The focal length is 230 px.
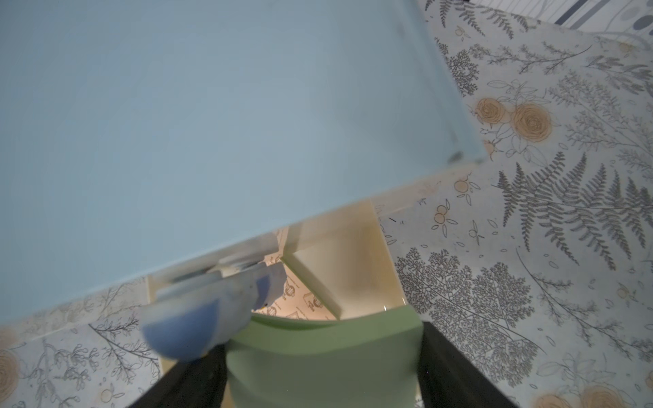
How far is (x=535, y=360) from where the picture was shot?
190mm

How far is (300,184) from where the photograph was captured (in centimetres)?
4.7

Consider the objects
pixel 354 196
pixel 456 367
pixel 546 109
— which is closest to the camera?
pixel 354 196

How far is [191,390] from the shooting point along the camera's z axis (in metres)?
0.066

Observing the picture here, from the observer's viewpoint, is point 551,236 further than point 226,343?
Yes

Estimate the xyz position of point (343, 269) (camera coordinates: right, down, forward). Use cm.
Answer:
(1.8, 5.4, 20.2)

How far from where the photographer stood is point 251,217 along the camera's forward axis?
0.046m

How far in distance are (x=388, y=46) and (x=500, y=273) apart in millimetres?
226

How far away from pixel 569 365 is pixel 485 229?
4.66 inches

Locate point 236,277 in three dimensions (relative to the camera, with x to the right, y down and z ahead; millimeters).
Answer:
(-26, 21, 69)

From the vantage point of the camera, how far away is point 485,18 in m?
0.252

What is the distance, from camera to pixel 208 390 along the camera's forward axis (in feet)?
0.256

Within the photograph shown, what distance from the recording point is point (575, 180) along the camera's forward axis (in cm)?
21.8

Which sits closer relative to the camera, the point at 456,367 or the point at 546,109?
the point at 456,367

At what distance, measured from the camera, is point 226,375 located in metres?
0.087

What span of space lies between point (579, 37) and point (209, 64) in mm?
386

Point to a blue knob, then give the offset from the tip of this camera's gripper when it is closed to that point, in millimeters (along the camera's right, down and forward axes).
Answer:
[198, 317], offset (-32, -24, -37)

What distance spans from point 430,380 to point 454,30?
308 millimetres
